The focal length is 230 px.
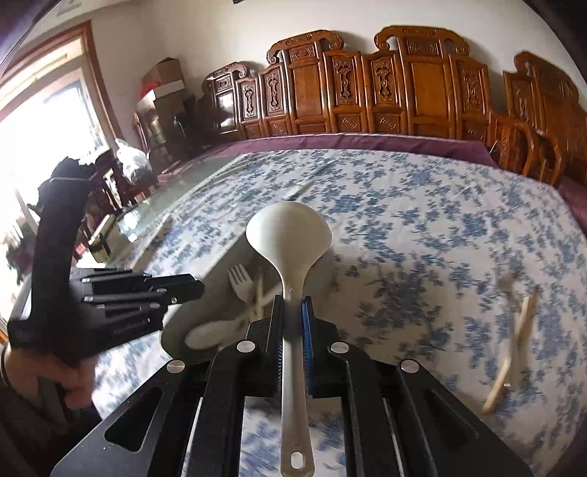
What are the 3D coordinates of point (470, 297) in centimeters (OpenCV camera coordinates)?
(21.0, 5.8, 20.0)

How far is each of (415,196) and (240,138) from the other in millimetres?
1529

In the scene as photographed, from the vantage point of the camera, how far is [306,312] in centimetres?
10.7

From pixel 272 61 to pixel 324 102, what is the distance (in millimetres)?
487

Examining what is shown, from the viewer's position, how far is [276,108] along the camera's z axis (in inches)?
50.39

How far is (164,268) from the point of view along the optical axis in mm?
376

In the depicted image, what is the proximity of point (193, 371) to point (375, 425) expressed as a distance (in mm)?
64

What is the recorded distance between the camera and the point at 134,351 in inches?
9.61

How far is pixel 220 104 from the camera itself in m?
1.487

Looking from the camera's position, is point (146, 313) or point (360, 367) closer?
point (360, 367)

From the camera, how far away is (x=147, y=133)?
1.447 meters

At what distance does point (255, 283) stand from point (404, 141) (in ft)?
3.223

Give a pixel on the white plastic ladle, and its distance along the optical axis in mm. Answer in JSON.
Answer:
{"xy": [289, 235], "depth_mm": 130}

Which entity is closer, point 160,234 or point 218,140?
point 160,234

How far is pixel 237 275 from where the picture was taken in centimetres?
28.8

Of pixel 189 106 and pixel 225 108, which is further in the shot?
pixel 189 106

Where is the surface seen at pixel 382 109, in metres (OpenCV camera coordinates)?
(0.475, -0.733, 0.965)

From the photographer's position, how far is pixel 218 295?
27.1 cm
